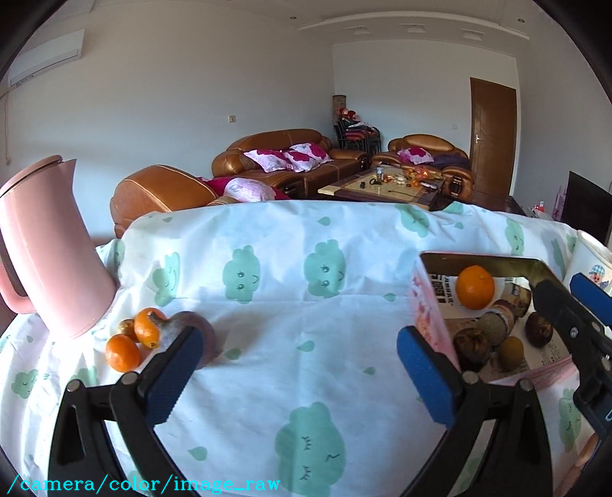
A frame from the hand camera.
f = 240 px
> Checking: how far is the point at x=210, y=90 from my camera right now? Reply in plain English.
Roughly 1.97 m.
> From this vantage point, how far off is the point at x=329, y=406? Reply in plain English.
Depth: 0.14 m.
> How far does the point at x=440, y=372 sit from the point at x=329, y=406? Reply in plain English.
approx 0.10 m
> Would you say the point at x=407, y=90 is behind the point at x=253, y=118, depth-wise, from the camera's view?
yes
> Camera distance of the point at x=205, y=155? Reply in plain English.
Depth: 2.26 m.
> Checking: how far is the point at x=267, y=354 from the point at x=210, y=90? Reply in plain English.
It's about 2.85 m.
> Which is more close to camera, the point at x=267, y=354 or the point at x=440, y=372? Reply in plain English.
The point at x=440, y=372 is closer to the camera.
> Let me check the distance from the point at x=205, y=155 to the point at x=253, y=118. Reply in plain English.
About 0.86 m.
